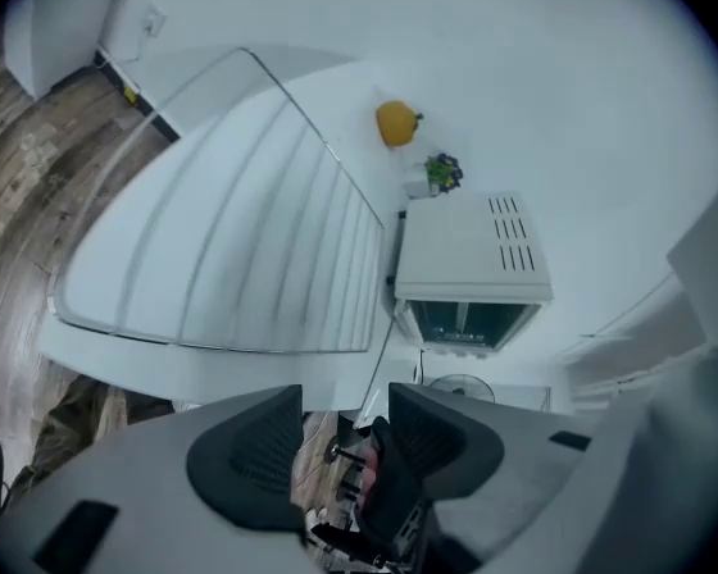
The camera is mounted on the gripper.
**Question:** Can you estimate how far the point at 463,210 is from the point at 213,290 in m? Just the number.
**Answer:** 0.420

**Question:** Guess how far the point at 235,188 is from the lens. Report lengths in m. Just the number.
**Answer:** 0.104

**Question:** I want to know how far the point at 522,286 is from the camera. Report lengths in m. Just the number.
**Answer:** 0.241

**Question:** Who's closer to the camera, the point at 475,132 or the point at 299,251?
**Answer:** point at 299,251

